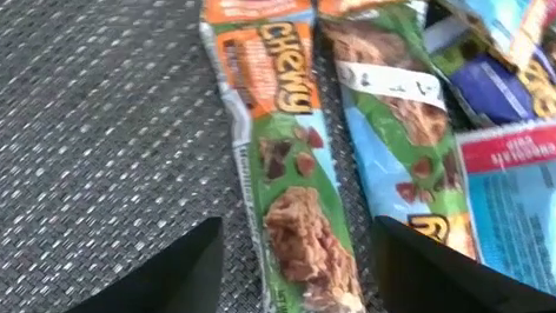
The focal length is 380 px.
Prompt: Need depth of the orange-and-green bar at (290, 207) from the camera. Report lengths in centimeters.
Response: About 12.2 centimeters

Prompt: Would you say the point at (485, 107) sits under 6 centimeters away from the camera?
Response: No

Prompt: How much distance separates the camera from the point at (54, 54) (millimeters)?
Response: About 136 millimeters

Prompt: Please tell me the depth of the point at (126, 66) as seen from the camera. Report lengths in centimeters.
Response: About 13.9 centimeters

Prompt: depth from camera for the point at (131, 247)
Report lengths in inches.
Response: About 5.3 inches

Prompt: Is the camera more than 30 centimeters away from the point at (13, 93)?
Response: No

